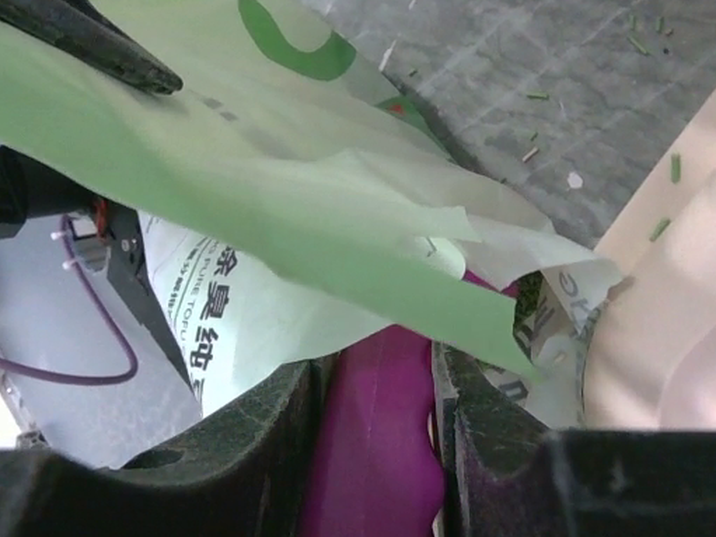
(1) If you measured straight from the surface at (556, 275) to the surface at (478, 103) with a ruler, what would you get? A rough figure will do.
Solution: 14 cm
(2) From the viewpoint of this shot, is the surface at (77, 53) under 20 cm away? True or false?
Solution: true
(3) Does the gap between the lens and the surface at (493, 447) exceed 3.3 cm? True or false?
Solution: true
